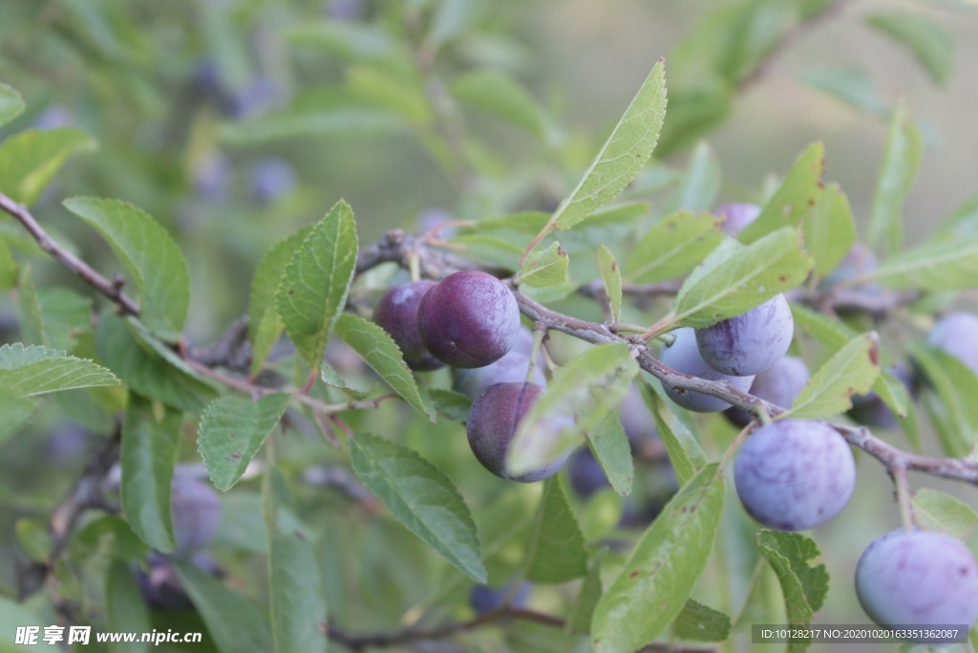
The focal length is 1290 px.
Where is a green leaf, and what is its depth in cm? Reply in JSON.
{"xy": [618, 154], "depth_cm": 15.4}
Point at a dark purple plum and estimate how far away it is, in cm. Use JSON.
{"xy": [795, 474], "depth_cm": 14.3}
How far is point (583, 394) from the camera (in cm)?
13.9
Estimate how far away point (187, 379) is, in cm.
18.8
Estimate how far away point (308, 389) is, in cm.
17.6
